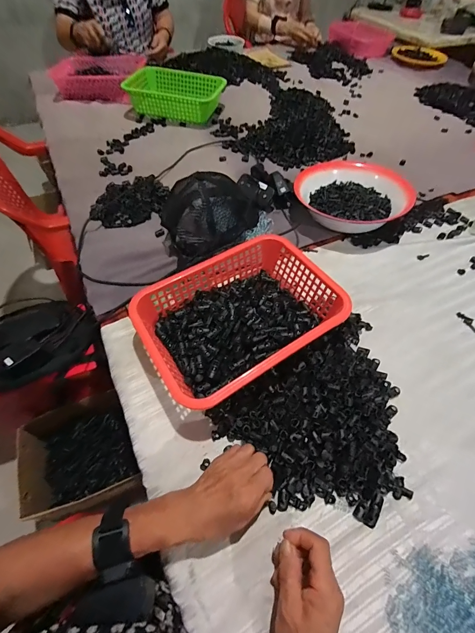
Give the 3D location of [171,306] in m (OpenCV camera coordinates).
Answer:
(-0.112, -0.018, 0.518)

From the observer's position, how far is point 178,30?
1.818m

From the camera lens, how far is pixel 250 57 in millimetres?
1265

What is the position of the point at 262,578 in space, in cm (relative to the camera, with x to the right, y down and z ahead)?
(2.8, 29.8, 34.7)

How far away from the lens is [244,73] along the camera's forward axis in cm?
116.2

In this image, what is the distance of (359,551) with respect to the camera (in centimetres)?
36.4

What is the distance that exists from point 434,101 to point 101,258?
1.265 meters

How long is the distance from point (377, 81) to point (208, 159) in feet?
2.922

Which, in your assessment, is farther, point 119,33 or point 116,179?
point 119,33

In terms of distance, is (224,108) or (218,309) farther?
(224,108)

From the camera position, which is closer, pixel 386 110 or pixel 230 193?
pixel 230 193

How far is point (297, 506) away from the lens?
1.274 feet

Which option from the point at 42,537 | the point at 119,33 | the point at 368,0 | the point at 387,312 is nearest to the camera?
the point at 42,537

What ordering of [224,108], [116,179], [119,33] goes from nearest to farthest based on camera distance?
[116,179]
[224,108]
[119,33]

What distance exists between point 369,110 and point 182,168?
0.743m

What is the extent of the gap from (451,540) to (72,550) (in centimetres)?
43.0

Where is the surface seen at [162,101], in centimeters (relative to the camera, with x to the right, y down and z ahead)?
(-22.8, -65.1, 92.6)

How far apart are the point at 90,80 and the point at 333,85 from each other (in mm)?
884

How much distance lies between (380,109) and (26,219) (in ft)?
3.919

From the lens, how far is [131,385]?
468mm

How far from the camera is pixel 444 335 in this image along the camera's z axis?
54.3cm

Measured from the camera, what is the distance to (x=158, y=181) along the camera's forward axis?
770 mm

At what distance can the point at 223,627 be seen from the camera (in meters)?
0.322
